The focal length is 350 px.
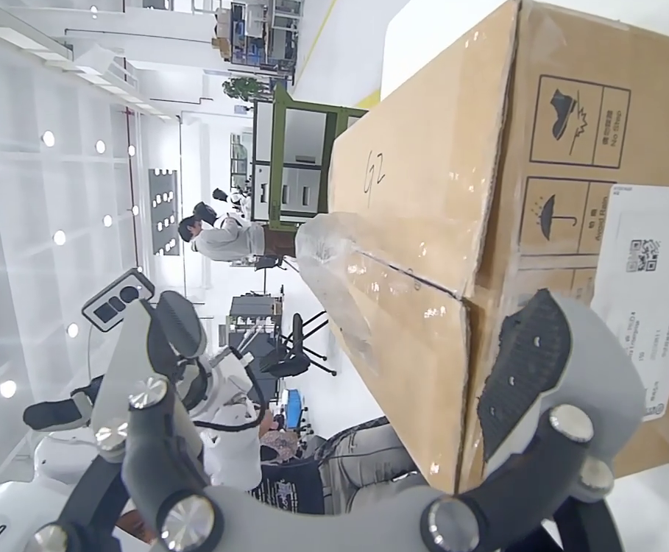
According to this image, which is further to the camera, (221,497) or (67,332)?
(67,332)

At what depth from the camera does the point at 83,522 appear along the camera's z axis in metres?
0.066

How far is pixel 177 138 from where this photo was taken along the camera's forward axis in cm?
619.8

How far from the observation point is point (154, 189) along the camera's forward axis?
6.321m

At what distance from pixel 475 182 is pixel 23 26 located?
231.48 inches

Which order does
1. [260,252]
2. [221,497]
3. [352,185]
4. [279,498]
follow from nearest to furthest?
[221,497] < [352,185] < [279,498] < [260,252]

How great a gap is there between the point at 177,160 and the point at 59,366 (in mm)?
3796

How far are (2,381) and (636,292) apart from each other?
597.2 centimetres

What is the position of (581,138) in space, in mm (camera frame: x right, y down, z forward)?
(99, -56, 133)

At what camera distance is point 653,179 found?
0.144 m

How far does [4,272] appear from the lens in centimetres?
416.4

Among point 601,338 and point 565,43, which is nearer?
point 601,338

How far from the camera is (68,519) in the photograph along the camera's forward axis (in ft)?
0.218

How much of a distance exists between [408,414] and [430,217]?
128 millimetres

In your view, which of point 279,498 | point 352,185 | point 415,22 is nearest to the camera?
point 352,185

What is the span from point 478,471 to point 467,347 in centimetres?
6.8

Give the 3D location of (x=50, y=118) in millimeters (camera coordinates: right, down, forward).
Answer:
(-4014, -2228, 4785)

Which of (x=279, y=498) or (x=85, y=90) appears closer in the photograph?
(x=279, y=498)

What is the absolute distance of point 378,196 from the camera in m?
0.264

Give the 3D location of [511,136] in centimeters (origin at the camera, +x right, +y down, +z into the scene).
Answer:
(6.8, -5.3, 13.0)

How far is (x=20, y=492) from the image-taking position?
41.2cm

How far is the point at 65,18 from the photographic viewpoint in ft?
14.245

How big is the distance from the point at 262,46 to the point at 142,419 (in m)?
5.819
